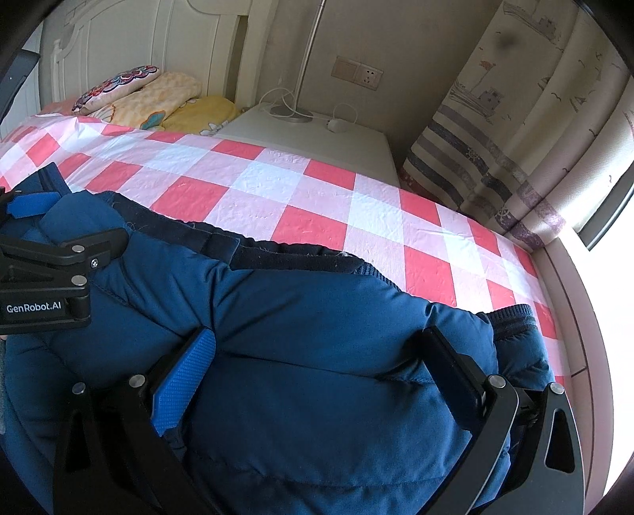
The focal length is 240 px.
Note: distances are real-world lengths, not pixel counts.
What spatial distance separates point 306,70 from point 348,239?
84.5 centimetres

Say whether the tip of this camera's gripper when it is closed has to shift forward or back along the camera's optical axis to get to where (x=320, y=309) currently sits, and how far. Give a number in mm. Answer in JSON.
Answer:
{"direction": "back", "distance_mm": 24}

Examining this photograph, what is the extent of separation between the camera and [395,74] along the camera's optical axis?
0.668 meters

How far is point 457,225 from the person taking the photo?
288 mm

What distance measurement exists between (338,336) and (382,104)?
95.3cm

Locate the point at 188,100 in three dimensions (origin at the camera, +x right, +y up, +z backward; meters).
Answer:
(-0.490, 0.619, -0.675)

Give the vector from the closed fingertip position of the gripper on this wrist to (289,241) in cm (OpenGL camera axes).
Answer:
(-2.5, 5.5, -6.5)

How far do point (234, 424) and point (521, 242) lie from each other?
18.24 inches

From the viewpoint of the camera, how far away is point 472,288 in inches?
8.80

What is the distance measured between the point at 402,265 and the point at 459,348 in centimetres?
11.0

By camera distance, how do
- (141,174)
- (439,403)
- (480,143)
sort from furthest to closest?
1. (480,143)
2. (141,174)
3. (439,403)

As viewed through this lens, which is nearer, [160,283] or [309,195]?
[160,283]

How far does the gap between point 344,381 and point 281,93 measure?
98.6 cm

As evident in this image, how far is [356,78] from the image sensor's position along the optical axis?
70.6cm

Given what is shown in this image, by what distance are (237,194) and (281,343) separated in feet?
0.521

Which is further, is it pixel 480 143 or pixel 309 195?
pixel 480 143

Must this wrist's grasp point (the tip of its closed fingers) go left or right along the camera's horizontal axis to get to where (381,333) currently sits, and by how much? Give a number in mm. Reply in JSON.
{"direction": "right", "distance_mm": 27}

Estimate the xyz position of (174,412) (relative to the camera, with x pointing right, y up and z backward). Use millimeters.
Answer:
(-51, -52, -64)

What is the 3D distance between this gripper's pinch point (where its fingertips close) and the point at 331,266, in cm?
3.6

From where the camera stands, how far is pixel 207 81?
0.693 metres

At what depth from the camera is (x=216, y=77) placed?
687mm

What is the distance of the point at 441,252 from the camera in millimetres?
242

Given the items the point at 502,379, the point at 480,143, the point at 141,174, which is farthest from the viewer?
the point at 480,143

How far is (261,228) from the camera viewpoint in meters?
0.195

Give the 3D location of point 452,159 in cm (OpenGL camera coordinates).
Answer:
(36.9, 29.2, -56.9)

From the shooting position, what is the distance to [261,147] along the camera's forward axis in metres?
0.271
